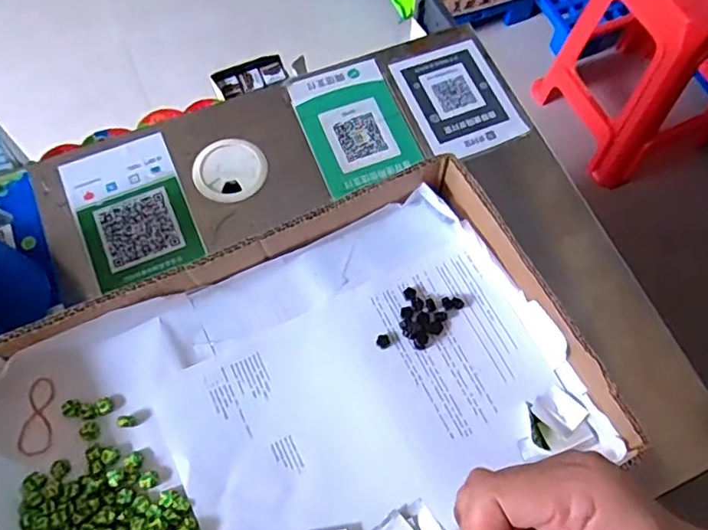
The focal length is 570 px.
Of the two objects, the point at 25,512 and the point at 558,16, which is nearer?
the point at 25,512

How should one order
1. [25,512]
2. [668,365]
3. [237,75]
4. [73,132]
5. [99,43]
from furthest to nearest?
1. [99,43]
2. [73,132]
3. [237,75]
4. [668,365]
5. [25,512]

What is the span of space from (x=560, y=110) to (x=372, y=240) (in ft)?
4.28

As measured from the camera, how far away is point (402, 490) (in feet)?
1.39

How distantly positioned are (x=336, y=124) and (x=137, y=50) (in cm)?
140.8

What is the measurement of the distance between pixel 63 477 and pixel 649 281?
80.32 inches

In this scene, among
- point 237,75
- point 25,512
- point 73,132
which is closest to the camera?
point 25,512

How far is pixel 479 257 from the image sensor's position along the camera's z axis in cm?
49.0

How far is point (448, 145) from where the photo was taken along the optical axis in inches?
21.97

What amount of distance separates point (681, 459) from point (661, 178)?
1399 mm

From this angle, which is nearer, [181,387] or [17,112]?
[181,387]

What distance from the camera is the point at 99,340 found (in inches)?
18.46

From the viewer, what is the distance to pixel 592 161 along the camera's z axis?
153.0 centimetres

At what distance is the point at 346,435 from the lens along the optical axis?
1.456 ft

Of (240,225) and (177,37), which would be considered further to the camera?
(177,37)

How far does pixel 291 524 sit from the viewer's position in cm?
41.6

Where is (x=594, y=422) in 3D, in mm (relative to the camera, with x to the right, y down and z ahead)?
(188, 123, 425)

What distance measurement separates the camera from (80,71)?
67.97 inches

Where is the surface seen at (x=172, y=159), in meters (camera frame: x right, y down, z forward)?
(-0.172, -0.100, 0.561)

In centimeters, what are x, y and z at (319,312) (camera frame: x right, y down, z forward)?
(-2.9, 4.0, 48.4)

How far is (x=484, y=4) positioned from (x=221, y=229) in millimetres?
1420

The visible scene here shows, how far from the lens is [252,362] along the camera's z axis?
470 mm

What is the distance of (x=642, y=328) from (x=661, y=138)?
111.0 cm
